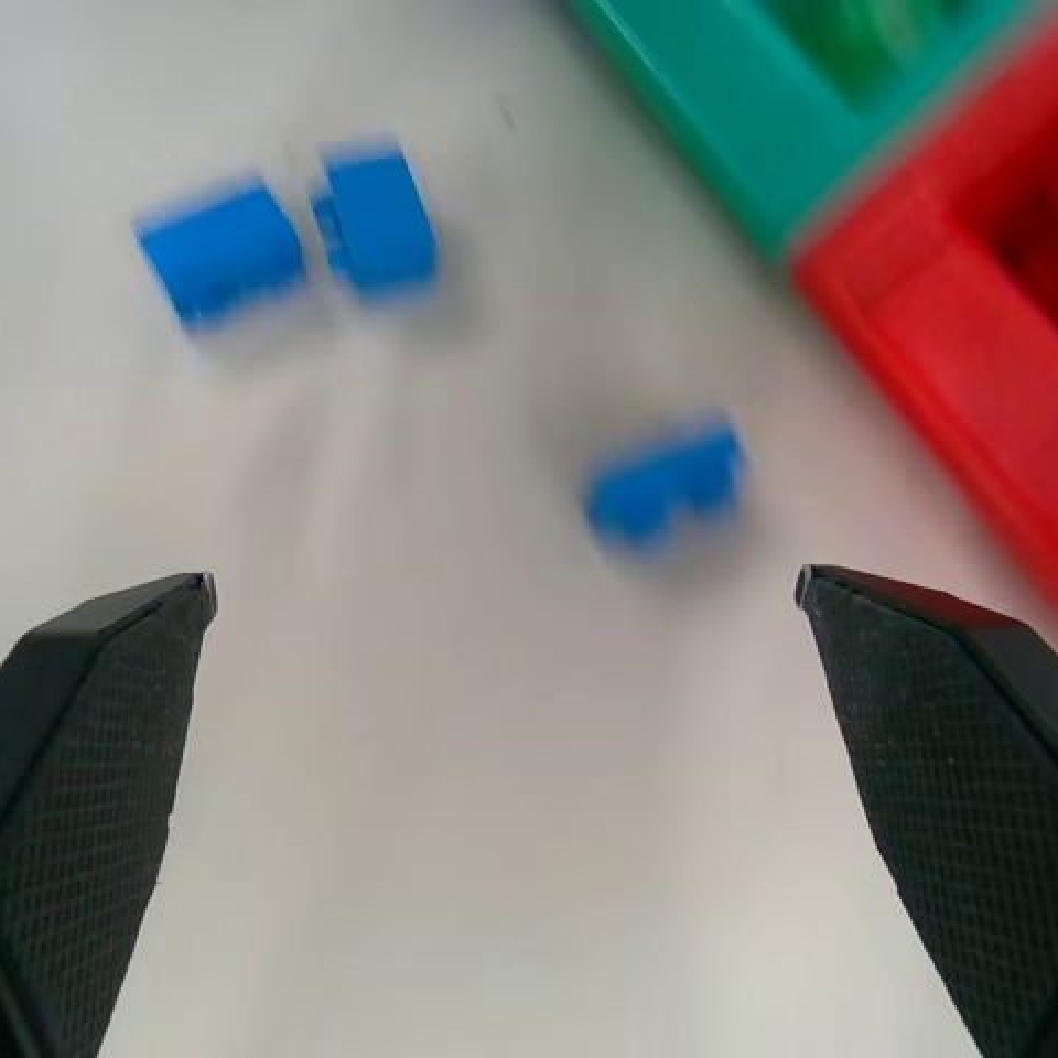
From the image, the width of the small blue block at [225, 252] is estimated at 3 cm.
